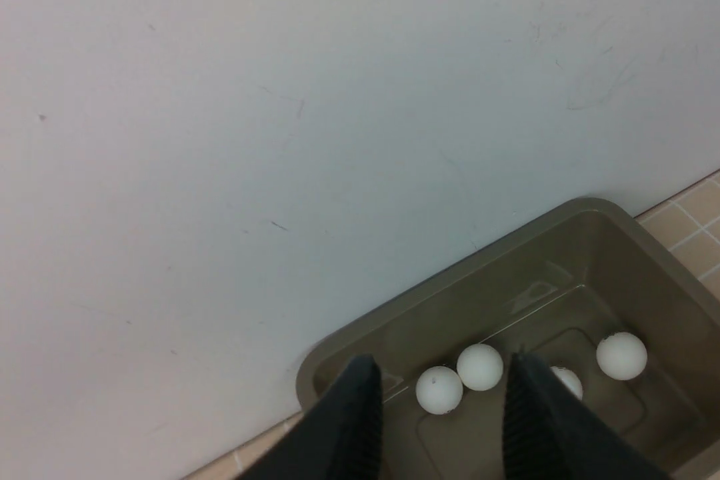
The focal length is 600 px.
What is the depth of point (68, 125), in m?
0.27
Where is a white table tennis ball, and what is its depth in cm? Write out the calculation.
Location: (440, 385)
Edges: (422, 407), (455, 373)
Apparent size = √((455 - 422)² + (407 - 373)²) = 47 px
True size ≈ 4.0 cm
Distance = focal length · true size / apparent size = 600 · 4.0 / 47 = 51.1 cm
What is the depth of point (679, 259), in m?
0.58
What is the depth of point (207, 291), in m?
0.38
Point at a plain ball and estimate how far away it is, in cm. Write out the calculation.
Location: (478, 362)
Edges: (480, 344), (480, 391)
Apparent size = 391 - 344 = 47 px
True size ≈ 3.9 cm
Distance = focal length · true size / apparent size = 600 · 3.9 / 47 = 49.8 cm
